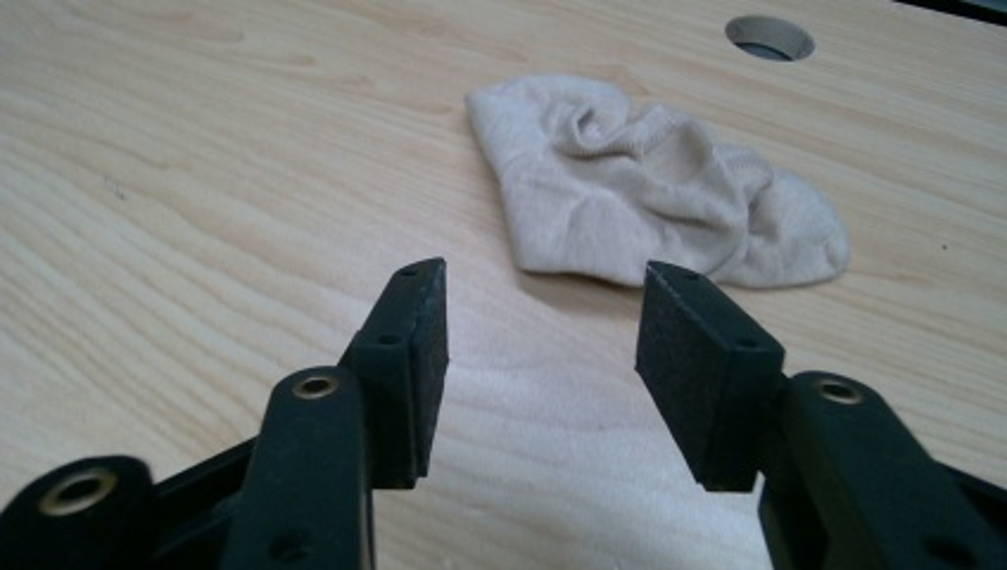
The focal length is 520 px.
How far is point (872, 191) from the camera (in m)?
0.225
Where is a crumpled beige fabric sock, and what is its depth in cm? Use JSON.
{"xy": [651, 179], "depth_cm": 18.1}
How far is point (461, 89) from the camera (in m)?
0.260
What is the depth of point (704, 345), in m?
0.079
